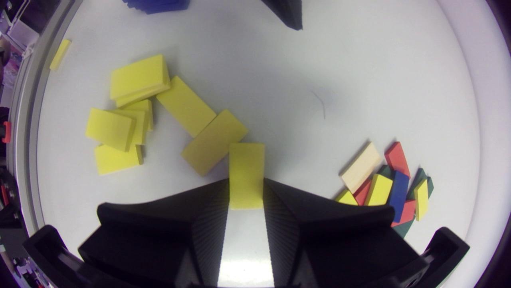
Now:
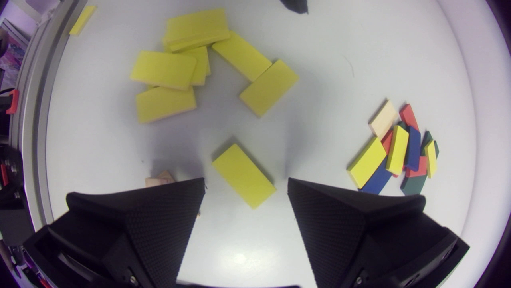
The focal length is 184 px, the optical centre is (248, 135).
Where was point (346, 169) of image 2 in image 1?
hidden
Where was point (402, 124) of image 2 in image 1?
[386, 169]
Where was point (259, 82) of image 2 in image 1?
[200, 138]
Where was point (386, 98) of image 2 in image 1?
[368, 140]
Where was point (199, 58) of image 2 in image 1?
[137, 116]
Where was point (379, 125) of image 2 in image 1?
[354, 176]
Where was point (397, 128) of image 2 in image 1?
[377, 176]
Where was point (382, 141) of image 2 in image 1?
[355, 195]
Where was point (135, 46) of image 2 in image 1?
[96, 92]
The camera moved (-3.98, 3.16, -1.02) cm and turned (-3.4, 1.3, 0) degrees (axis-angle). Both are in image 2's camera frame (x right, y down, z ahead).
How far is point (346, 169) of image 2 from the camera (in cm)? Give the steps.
Match in image 1: hidden, so can't triangulate
Estimated depth ≈ 12.9 cm
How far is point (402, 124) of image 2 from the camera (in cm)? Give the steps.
Match in image 1: (386, 169)
Lens distortion: too large to triangulate
Estimated depth ≈ 13.1 cm
